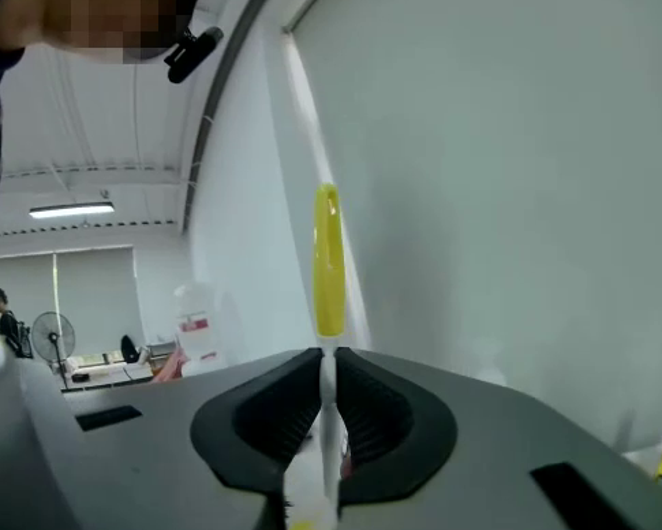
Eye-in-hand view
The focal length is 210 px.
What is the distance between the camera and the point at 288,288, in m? 0.609 m
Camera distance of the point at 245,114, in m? 0.786 m
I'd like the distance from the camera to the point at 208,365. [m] 1.127 m
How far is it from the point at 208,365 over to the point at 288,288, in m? 0.991 m
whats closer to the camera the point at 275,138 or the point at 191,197 the point at 275,138
